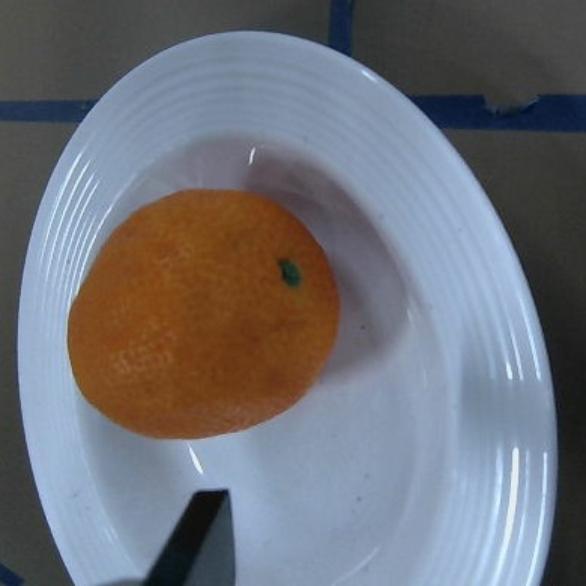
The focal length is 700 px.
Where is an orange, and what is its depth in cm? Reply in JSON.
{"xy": [203, 316], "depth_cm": 17.4}
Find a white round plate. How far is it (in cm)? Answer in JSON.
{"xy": [401, 490], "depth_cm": 20.5}
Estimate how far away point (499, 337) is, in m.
0.163
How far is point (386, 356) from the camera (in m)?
0.211
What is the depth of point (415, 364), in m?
0.199
